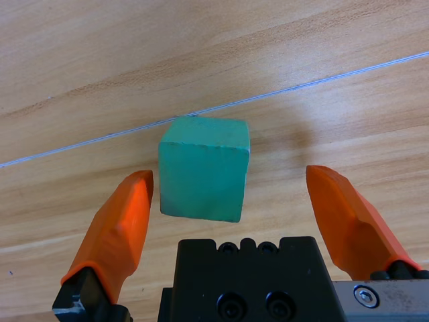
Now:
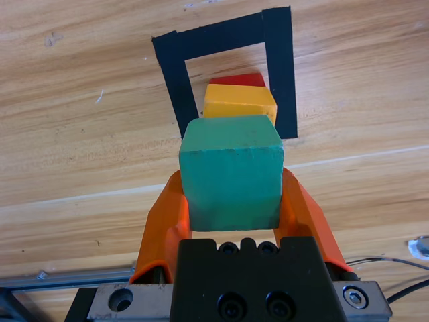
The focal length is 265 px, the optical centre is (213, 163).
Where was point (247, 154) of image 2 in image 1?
moved
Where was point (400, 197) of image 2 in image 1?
out of view
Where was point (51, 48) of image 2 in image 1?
hidden
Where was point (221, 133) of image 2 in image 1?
moved
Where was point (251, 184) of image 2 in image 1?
moved
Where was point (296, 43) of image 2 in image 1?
out of view
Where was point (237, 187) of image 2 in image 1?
moved
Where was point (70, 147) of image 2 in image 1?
out of view
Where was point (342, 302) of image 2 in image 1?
on the gripper
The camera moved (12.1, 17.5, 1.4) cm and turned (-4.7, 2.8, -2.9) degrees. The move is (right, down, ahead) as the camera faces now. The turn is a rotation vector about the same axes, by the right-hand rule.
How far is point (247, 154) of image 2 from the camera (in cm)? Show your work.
Same point in image 1: it moved, so can't triangulate
Estimated depth ~ 10.0 cm
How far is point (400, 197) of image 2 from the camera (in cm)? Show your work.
Same point in image 1: out of view, so can't triangulate
Estimated depth ~ 25.8 cm
